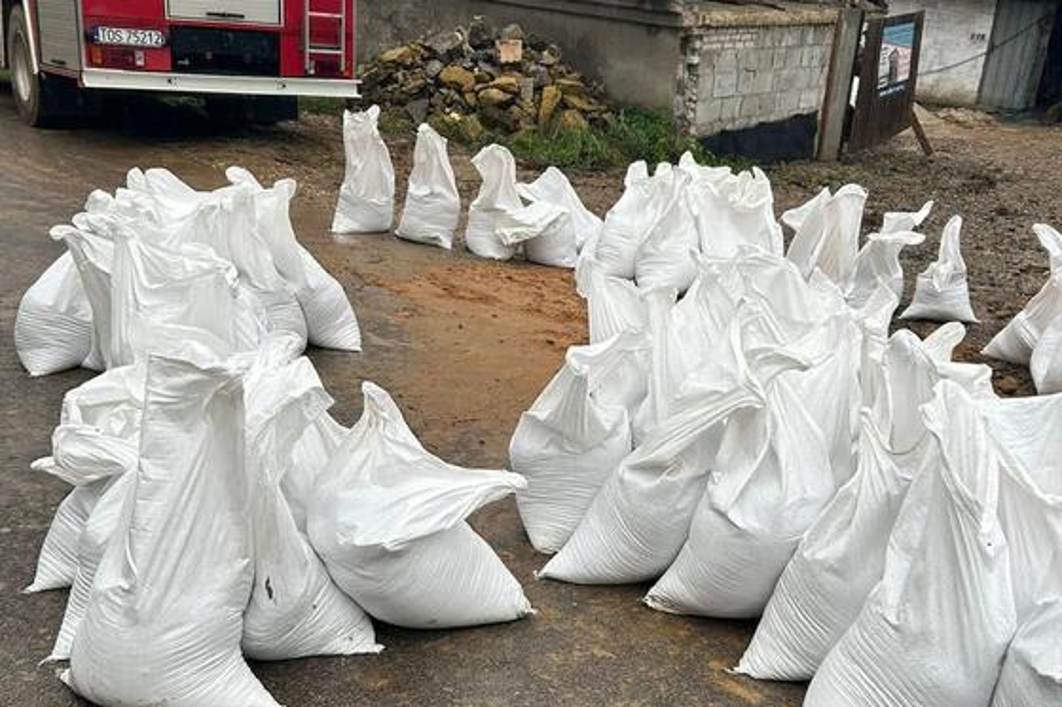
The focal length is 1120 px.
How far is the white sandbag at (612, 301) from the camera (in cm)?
452.0
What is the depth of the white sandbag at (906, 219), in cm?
669.5
